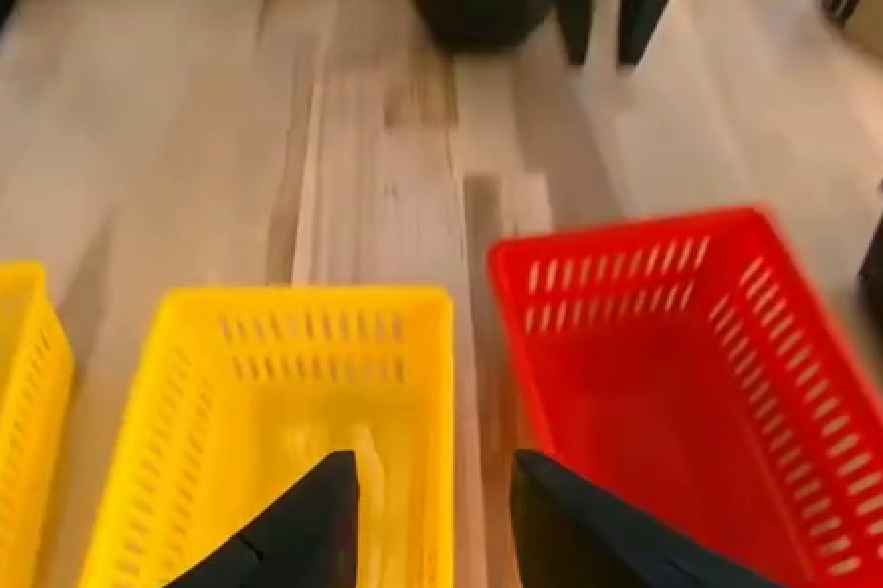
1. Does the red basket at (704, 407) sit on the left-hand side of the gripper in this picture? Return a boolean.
false
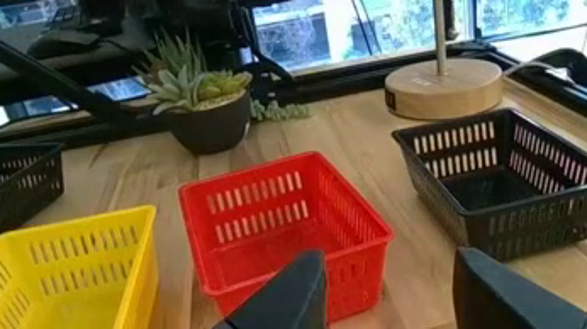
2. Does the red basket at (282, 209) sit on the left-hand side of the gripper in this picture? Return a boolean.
true
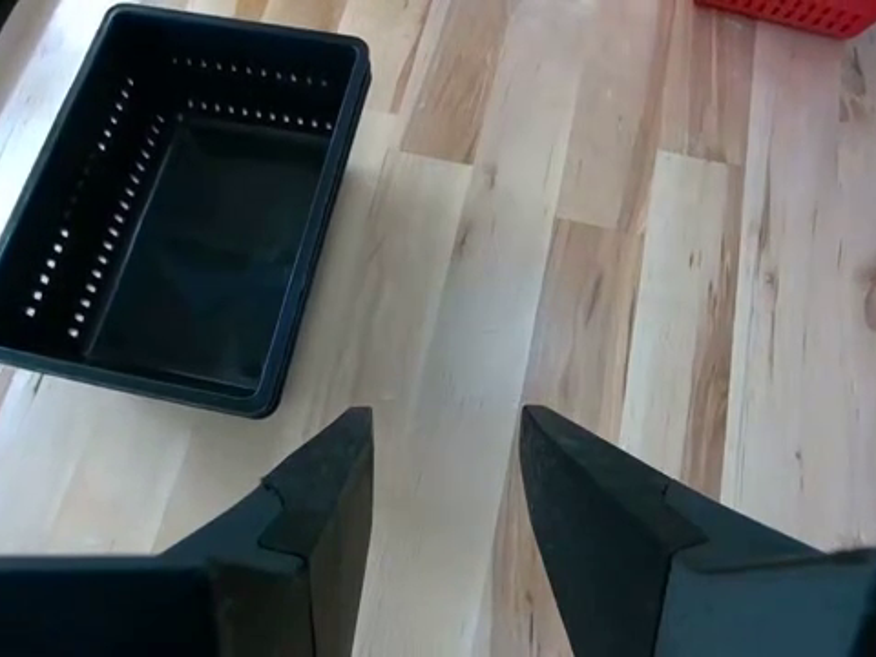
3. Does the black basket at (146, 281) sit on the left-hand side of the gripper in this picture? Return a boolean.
true
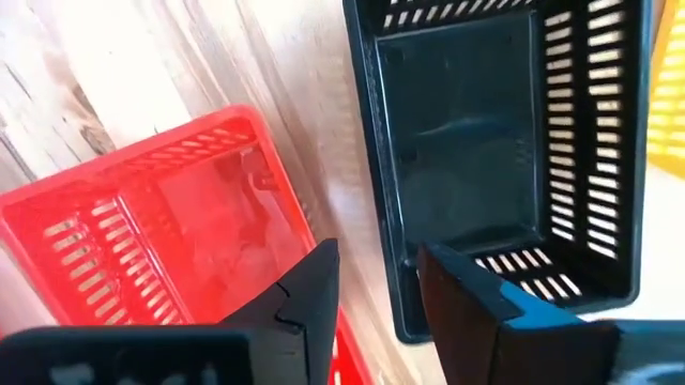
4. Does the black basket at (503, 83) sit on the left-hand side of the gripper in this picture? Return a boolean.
false
